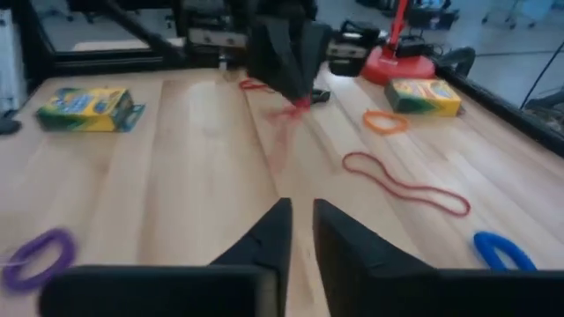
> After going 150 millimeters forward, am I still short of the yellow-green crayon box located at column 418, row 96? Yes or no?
Yes
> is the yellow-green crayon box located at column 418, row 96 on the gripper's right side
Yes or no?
Yes
